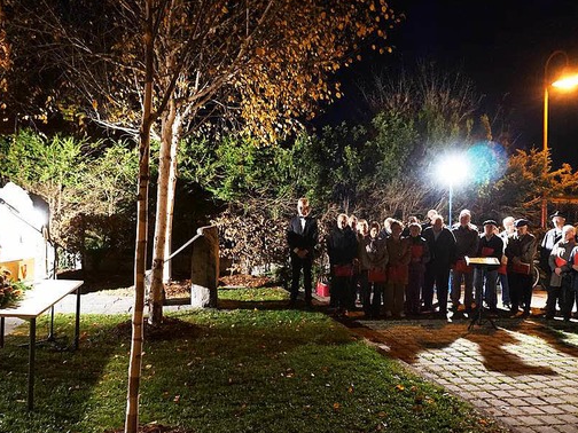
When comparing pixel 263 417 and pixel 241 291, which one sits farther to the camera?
pixel 241 291

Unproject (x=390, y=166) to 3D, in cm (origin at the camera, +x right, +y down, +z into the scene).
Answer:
(286, -141, 1481)

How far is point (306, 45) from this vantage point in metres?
8.87

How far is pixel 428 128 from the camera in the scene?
1559 centimetres

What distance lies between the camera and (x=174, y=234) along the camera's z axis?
15.6 metres

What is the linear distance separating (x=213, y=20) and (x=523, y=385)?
5699 millimetres

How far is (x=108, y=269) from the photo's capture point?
14484 millimetres

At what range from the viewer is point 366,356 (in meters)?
6.66

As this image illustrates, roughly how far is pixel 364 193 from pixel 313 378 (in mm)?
9690

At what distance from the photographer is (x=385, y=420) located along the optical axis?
465cm

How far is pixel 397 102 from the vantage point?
2436 centimetres

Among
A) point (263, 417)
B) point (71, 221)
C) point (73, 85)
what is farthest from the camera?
point (71, 221)

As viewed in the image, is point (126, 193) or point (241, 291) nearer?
point (241, 291)

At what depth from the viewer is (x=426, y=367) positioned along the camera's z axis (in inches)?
262

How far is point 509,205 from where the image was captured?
16.9 m

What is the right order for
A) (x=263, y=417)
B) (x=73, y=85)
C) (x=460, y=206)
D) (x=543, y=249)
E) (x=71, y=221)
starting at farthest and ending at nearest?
(x=460, y=206) → (x=71, y=221) → (x=543, y=249) → (x=73, y=85) → (x=263, y=417)

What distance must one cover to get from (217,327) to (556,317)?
6.84 m

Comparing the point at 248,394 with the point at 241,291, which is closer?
the point at 248,394

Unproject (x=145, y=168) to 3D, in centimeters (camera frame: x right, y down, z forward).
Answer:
(-97, -32, 345)

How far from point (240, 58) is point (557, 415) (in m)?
6.28

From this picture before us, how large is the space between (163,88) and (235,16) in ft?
5.28

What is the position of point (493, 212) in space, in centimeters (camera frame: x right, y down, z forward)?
(645, -12, 1664)

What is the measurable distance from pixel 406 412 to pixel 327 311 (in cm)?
519
